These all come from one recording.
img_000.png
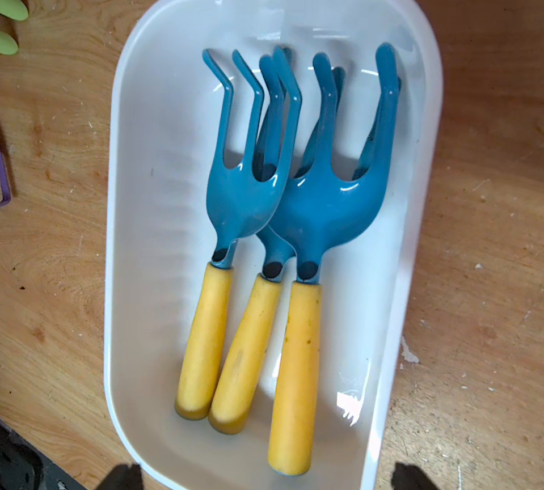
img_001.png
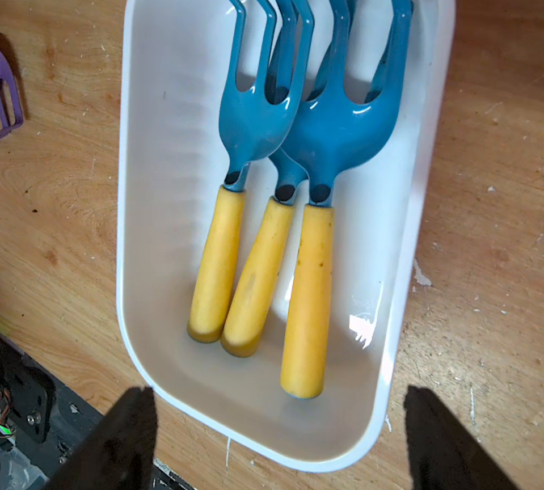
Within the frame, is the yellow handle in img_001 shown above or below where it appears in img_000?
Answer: above
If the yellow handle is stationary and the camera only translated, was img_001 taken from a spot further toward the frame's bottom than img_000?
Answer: yes
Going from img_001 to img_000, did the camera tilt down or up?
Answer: up
